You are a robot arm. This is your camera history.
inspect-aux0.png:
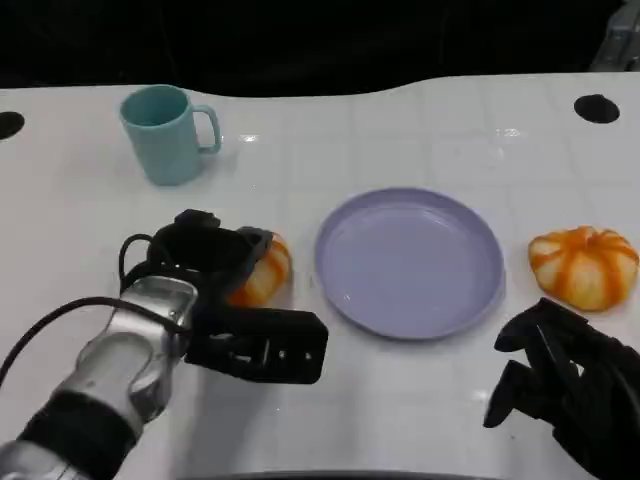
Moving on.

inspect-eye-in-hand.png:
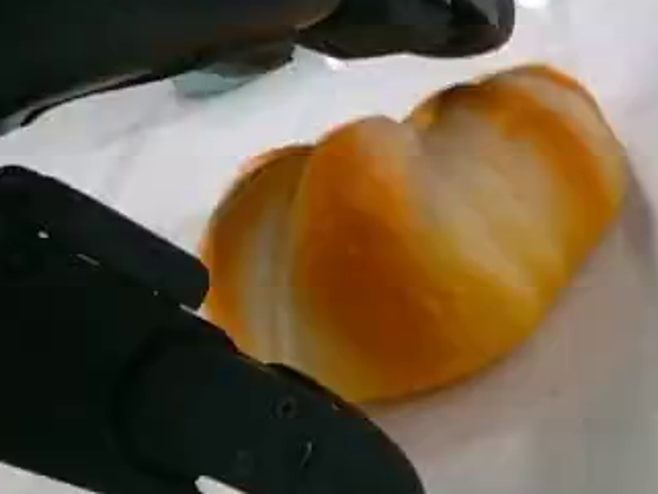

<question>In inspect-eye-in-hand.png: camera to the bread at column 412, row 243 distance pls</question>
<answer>Approximately 6.0 in.</answer>
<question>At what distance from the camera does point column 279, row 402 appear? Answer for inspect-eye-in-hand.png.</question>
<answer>Approximately 4.1 in.</answer>
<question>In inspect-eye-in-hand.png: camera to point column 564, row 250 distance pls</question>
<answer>Approximately 6.8 in.</answer>
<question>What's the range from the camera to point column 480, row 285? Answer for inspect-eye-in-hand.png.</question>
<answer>Approximately 6.2 in.</answer>
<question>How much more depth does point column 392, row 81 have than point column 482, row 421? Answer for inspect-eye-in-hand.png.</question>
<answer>Approximately 5.0 in.</answer>
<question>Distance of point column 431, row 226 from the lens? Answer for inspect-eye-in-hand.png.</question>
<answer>Approximately 6.0 in.</answer>
